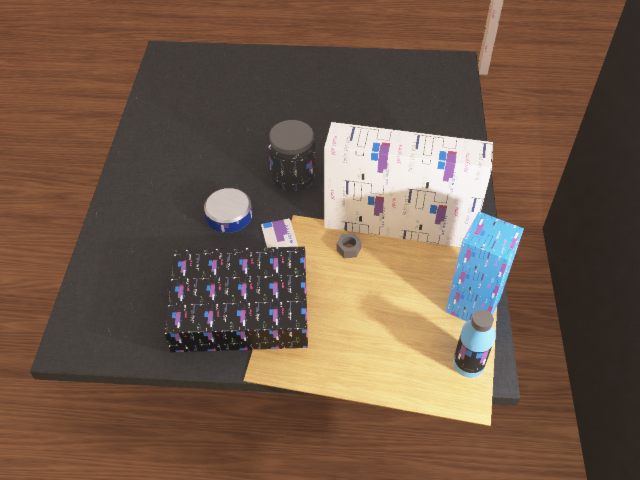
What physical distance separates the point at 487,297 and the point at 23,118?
1907mm

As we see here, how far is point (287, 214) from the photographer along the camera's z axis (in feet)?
4.308

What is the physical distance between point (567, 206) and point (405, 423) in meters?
0.708

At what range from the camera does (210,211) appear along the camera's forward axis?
1.272m

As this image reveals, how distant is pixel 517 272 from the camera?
6.554 ft

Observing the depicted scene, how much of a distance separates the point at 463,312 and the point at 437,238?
16.1 cm

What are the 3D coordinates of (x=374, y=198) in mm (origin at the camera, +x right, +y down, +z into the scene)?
(92, -70, 1203)

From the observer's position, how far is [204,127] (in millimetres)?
1465

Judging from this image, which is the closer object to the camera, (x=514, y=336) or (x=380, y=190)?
(x=380, y=190)

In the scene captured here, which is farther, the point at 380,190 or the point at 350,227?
the point at 350,227

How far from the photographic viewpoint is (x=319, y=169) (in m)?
1.387

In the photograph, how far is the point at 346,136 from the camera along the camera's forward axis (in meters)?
1.148

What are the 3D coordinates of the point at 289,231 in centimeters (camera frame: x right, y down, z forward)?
(-5.5, -1.5, 128.3)

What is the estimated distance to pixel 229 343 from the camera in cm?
111.1

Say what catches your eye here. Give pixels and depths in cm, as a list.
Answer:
- card [279, 234]: 127.8 cm
- bottle [474, 344]: 102.5 cm

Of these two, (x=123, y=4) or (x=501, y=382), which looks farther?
(x=123, y=4)

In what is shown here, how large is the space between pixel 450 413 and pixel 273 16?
2112 millimetres

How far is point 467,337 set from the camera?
40.51 inches
